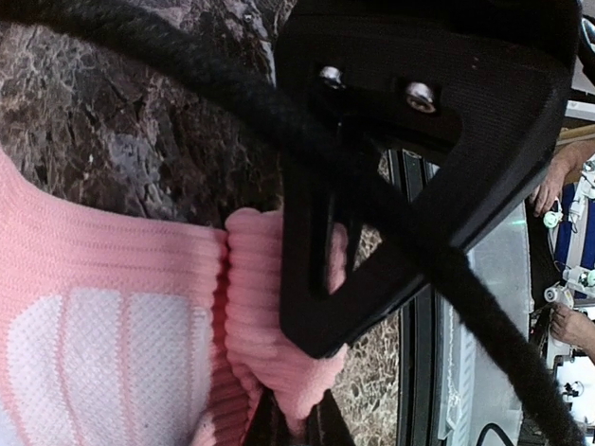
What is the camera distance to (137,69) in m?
0.083

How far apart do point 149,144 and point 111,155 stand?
12 millimetres

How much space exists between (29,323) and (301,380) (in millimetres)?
67

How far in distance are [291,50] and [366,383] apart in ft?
0.451

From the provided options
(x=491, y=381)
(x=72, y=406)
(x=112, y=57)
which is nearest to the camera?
(x=72, y=406)

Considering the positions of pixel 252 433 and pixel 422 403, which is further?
pixel 422 403

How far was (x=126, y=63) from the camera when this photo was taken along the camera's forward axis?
80 mm

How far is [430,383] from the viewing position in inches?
7.18

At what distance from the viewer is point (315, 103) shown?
7.0 cm

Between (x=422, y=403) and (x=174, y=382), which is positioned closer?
(x=174, y=382)

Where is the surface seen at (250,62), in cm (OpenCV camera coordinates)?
(-1.8, -6.2, 11.4)

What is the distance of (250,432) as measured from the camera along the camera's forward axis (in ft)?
0.207

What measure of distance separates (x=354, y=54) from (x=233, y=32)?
76mm

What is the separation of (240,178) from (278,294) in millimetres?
42

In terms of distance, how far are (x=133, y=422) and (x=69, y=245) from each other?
0.047m

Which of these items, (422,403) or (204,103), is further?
(422,403)

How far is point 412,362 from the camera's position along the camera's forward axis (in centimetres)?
16.8

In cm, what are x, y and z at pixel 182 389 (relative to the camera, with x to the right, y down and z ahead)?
(-3.1, 4.5, 7.6)

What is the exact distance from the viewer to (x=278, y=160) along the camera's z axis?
0.117 metres

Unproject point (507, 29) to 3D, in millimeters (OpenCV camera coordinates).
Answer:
(31, -28, 35)

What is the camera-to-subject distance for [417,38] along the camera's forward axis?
4.7 centimetres

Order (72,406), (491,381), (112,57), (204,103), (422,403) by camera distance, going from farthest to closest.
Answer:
(491,381)
(422,403)
(204,103)
(112,57)
(72,406)

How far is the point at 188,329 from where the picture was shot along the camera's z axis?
0.264 ft
